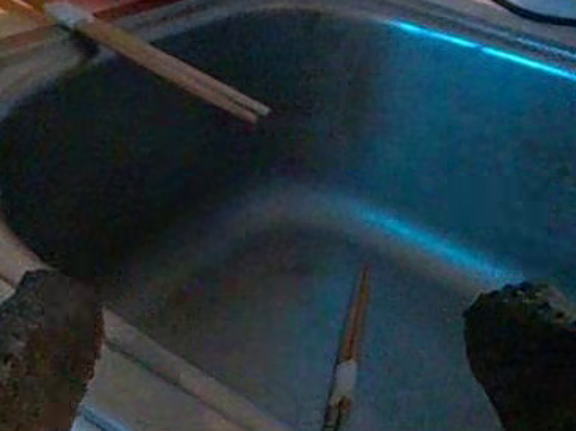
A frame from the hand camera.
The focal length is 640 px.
Figure out whether the spot at x=255, y=348 or the spot at x=502, y=5 is nearer the camera. Use a full sentence. Weighing the spot at x=502, y=5 against the spot at x=255, y=348 for camera distance, the nearer is the spot at x=255, y=348.
Depth reading at the spot at x=22, y=79? Use a full sentence. From where the picture was taken, the spot at x=22, y=79 is about 273 mm away.
camera to the spot at x=65, y=401 distance pls
Use a full sentence. The depth of the spot at x=65, y=401 is 83 mm.
Where along the depth axis is the spot at x=271, y=346, counting from the camera? Use a full sentence. The z-distance from the camera to the spot at x=271, y=346 is 404 mm.
The spot at x=284, y=14: less than 300 mm from camera? No
Distance between the spot at x=271, y=346 and the spot at x=65, y=401 please
Use a full sentence. As the crow flies, the spot at x=271, y=346 to the spot at x=65, y=401 is 327 mm.
distance camera the spot at x=502, y=84
Use a full sentence. The scene depth at the spot at x=502, y=84 is 425 mm.
